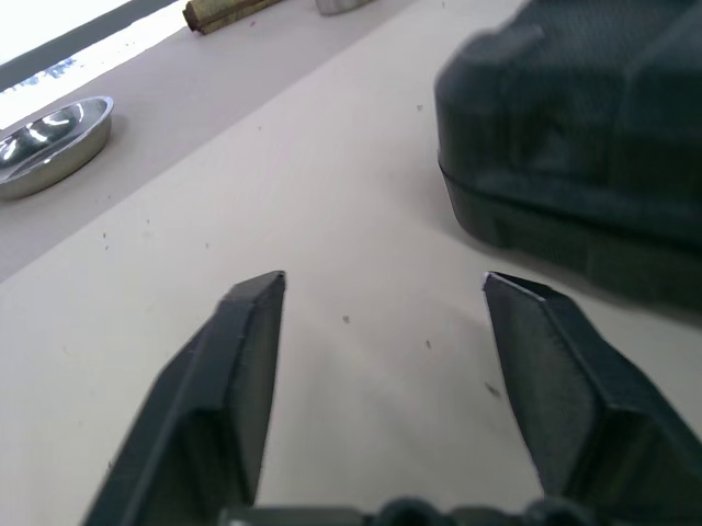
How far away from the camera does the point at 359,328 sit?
0.140 metres

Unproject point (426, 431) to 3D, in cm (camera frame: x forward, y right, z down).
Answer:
(10.8, 1.9, 4.1)

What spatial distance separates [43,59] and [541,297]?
0.799 metres

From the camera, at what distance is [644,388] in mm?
63

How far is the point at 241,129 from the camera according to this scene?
0.945 feet

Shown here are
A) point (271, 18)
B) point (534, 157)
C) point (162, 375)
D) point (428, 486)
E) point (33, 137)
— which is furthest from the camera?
point (271, 18)

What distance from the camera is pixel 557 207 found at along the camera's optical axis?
119 millimetres

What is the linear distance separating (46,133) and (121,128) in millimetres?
67

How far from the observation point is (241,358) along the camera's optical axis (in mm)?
67

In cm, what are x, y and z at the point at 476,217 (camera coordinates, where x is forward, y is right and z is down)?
(14.5, 4.2, -1.6)

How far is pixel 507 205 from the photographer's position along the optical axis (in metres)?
0.131

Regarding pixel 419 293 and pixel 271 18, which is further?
pixel 271 18

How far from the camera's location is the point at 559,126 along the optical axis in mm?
111

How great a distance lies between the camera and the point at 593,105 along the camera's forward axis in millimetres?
104

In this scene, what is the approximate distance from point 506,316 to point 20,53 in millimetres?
788

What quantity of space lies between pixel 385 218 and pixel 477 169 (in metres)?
0.048

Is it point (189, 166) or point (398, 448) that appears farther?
point (189, 166)

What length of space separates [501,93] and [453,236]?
54mm

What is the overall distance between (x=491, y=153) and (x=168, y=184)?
8.23 inches

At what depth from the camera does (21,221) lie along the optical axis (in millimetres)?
305

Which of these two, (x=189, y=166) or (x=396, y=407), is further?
(x=189, y=166)

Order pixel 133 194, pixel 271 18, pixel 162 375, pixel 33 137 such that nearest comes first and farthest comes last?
1. pixel 162 375
2. pixel 133 194
3. pixel 33 137
4. pixel 271 18

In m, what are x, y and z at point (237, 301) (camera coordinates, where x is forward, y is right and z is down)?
(0.078, -0.020, 0.007)
